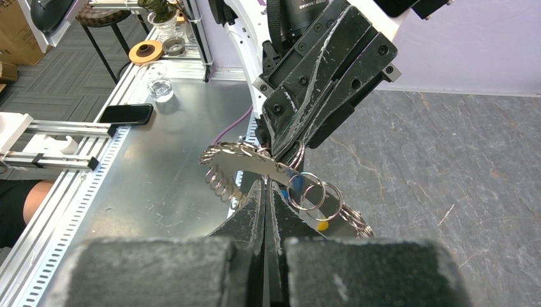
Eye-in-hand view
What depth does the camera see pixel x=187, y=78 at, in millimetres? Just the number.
885

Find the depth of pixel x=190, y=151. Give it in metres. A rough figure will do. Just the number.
0.72

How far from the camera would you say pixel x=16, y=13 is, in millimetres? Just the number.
2207

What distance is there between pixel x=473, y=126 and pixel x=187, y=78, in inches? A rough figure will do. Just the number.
33

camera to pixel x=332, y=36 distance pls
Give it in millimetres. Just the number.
192

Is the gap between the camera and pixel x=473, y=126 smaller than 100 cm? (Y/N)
Y

